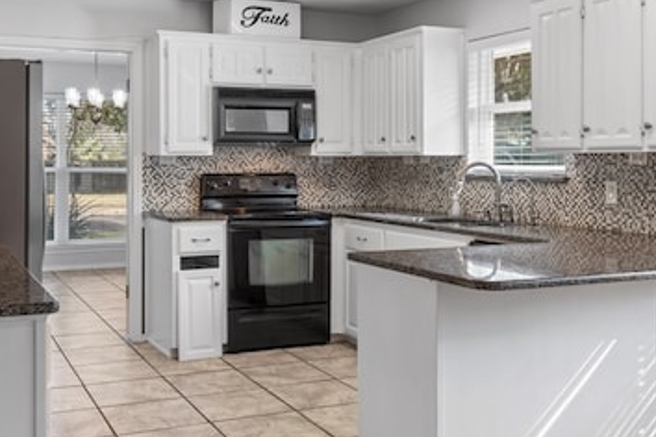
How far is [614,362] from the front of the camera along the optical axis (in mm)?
3046

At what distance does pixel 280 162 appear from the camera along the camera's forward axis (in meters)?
6.02

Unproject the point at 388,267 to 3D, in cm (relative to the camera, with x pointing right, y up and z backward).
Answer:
(21, -17, -284)

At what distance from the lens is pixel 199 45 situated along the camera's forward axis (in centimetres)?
532

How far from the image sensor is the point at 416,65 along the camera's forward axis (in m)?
5.29

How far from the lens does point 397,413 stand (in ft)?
9.60

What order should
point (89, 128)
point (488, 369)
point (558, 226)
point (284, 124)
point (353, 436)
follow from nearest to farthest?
point (488, 369)
point (353, 436)
point (558, 226)
point (284, 124)
point (89, 128)

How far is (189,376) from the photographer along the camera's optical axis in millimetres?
4785

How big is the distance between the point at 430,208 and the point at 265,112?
1.35 m

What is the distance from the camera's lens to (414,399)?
283 cm

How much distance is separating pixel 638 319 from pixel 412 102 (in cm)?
259

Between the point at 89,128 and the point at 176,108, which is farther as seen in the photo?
the point at 89,128

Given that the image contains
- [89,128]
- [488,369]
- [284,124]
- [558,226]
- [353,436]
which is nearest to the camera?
[488,369]

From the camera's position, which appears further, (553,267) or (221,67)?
(221,67)

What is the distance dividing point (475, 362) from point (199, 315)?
274 centimetres

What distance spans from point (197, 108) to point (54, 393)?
2.05 meters

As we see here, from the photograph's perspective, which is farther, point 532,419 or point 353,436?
point 353,436

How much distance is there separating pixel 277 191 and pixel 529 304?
3264 mm

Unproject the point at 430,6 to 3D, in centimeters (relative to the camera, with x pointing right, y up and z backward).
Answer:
(74, 152, -569)

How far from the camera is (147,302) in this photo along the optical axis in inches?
221

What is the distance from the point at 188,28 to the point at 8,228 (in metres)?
2.51

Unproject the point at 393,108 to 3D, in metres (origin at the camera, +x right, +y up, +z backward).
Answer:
(0.45, 0.77, -5.54)

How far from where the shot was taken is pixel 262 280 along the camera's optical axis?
5.36 metres
